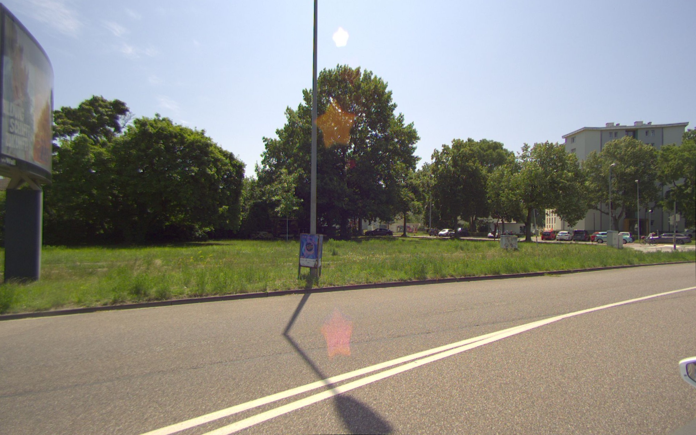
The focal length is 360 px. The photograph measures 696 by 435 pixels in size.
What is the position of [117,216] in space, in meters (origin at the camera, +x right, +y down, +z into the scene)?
(-19.29, -0.25, 29.58)

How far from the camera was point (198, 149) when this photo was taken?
27.4m

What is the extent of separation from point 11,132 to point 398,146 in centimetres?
3548

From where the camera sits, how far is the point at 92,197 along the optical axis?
28226 millimetres

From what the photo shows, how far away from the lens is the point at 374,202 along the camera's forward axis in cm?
3941

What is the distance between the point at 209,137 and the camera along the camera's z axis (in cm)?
2741

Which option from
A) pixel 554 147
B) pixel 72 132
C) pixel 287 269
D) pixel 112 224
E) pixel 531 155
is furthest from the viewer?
pixel 531 155

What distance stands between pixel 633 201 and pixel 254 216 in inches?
2819

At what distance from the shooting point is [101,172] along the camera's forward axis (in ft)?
78.2

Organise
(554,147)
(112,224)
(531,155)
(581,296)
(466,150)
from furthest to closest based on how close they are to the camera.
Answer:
1. (466,150)
2. (531,155)
3. (554,147)
4. (112,224)
5. (581,296)

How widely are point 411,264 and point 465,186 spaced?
40.4 meters

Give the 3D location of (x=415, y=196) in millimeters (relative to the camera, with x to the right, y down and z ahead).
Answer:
(9225, -3248, 50472)

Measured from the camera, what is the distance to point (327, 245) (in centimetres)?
2047

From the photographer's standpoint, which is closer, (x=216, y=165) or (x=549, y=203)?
(x=216, y=165)

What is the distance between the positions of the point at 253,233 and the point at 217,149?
14.8m

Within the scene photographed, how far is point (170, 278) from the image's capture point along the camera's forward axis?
847 cm

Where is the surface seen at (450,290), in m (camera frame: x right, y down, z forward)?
(2.49, 1.68, 8.89)

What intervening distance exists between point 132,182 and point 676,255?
1313 inches

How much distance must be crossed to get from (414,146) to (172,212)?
95.5 feet

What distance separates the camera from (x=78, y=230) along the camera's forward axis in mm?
32255

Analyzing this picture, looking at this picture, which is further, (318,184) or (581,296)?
(318,184)

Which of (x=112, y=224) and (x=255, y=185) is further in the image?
(x=255, y=185)

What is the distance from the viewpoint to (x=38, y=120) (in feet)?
29.4
